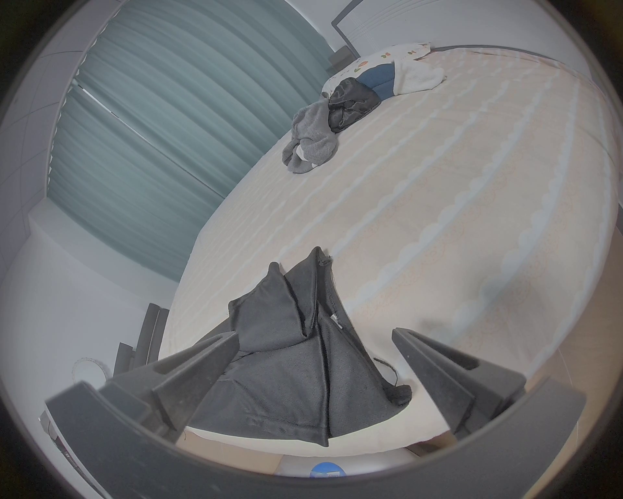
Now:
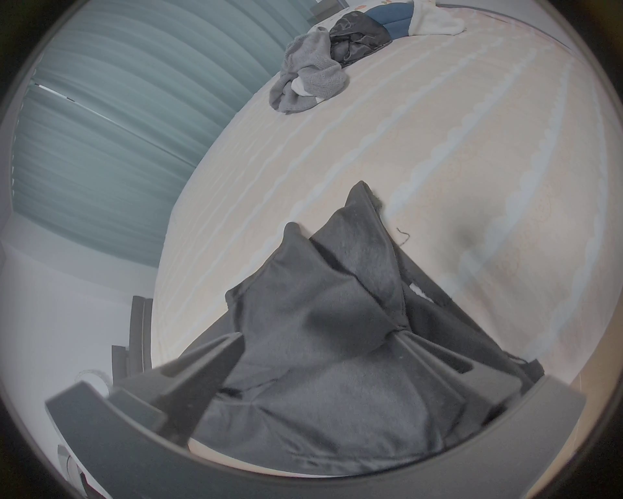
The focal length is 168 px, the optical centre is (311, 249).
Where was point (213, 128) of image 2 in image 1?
[241, 165]
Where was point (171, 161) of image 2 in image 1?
[202, 190]
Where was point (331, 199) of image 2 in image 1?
[301, 248]
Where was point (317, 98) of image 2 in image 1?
[312, 164]
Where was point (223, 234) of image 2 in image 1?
[237, 262]
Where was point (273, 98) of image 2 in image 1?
[285, 157]
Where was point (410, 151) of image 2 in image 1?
[351, 216]
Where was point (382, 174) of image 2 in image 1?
[331, 232]
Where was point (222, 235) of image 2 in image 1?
[236, 263]
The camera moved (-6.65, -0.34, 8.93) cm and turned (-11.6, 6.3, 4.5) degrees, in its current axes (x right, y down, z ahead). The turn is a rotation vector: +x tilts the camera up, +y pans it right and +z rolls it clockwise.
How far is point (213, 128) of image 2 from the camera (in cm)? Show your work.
Match in image 1: (241, 165)
Lens distortion: too large to triangulate
Depth ≈ 106.6 cm
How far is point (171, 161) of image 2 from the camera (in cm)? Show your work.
Match in image 1: (202, 190)
Lens distortion: too large to triangulate
Depth ≈ 109.5 cm
